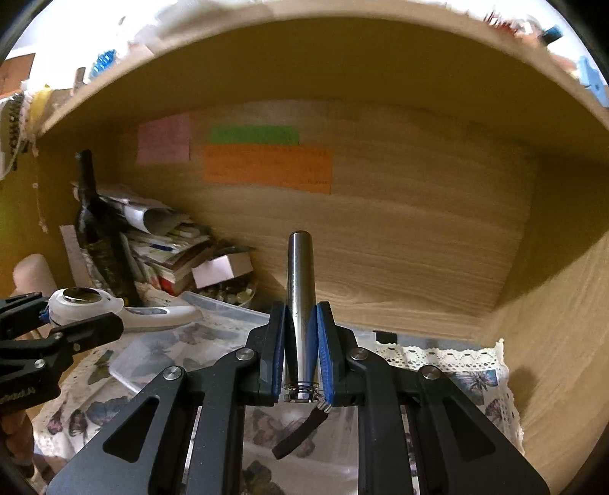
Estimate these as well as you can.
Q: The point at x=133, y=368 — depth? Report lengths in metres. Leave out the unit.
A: 0.237
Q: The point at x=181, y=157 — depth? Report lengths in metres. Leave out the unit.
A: 0.348
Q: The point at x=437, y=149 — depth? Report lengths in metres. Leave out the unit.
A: 0.241
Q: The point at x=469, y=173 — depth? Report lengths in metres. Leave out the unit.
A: 0.238
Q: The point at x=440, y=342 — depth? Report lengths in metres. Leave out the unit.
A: 0.303
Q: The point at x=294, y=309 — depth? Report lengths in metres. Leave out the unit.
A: 0.114
